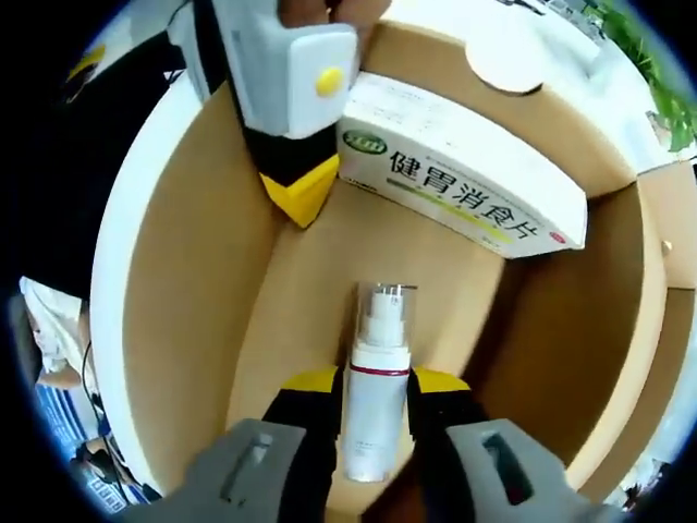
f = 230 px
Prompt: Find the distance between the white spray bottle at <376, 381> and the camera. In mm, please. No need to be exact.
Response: Approx. 95 millimetres

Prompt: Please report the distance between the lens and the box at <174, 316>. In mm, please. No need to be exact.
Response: Approx. 60 millimetres

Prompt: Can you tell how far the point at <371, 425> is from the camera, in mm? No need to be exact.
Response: Approx. 92 millimetres

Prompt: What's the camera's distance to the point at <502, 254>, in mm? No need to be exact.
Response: Approx. 120 millimetres

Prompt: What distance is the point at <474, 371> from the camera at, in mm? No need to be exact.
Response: Approx. 120 millimetres

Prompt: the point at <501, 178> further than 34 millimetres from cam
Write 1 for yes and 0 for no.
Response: 1

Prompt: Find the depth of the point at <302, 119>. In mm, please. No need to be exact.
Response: Approx. 50 millimetres

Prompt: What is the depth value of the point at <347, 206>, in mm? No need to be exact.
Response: Approx. 129 millimetres

